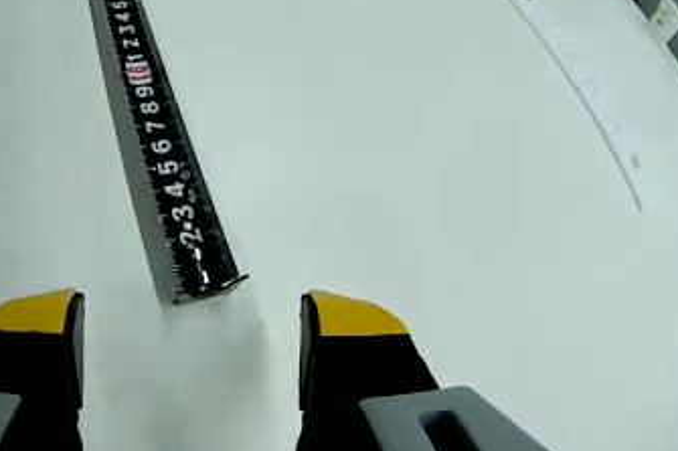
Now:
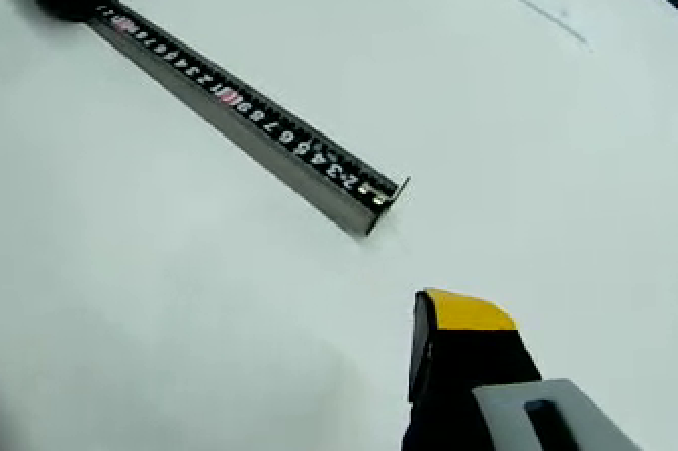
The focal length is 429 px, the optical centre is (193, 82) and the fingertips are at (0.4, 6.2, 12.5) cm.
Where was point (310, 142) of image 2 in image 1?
[182, 166]
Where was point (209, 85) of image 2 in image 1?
[129, 52]
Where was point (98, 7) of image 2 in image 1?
out of view
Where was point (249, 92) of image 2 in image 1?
[162, 76]
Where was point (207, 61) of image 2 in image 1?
[146, 25]
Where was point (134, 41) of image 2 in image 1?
out of view
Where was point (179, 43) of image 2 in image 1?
out of view
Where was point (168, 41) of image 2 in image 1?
out of view
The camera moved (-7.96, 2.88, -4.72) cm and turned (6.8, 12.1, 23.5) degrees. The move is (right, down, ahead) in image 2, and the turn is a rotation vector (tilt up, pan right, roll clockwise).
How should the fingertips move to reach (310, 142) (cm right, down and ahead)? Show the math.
In image 1: (182, 166)
Lens distortion: small
Without the rotation = (182, 166) rotated by (-6.8, -12.1, -23.5) degrees = (138, 238)
Parallax in x = 138 - 310 = -172 px
Pixels from centre = 138 - 193 = -55 px
Depth = (focal length × move right - pixels from centre × move ahead) / parallax = (429 × (-7.96) - (-55) × (-4.72)) / (-172) = (-3414.84 - 259.6) / (-172) = -3674.44 / (-172) = 21.4 cm
Right of the camera ≈ 6.0 cm
Down from the camera ≈ 3.1 cm
Offset = (right, down, depth) - fingertips = (6.0, 3.1, 21.4) - (0.4, 6.2, 12.5) = (5.6, -3.1, 8.9) cm
Between the fingers? no
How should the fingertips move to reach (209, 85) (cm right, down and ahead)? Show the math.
In image 1: (129, 52)
Lens distortion: small
Without the rotation = (129, 52) rotated by (-6.8, -12.1, -23.5) degrees = (38, 150)
Parallax in x = 38 - 209 = -171 px
Pixels from centre = 38 - 193 = -155 px
Depth = (focal length × move right - pixels from centre × move ahead) / parallax = (429 × (-7.96) - (-155) × (-4.72)) / (-171) = (-3414.84 - 731.6) / (-171) = -4146.44 / (-171) = 24.2 cm
Right of the camera = (x - centre x) × depth / focal length = (209 - 193) × 24.2 / 429 = 0.9 cm
Down from the camera = (y - centre y) × depth / focal length = (85 - 82) × 24.2 / 429 = 0.2 cm
Offset = (right, down, depth) - fingertips = (0.9, 0.2, 24.2) - (0.4, 6.2, 12.5) = (0.5, -6.0, 11.7) cm
Between the fingers? no
